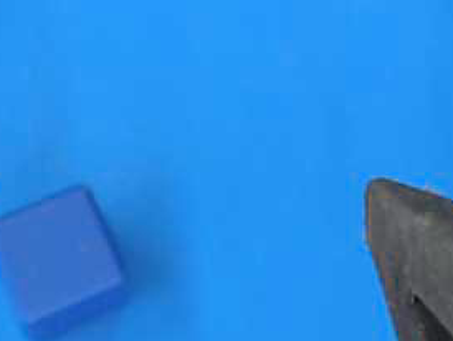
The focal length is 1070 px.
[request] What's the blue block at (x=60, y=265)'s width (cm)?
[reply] 3.7
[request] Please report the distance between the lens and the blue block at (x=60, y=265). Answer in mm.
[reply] 370
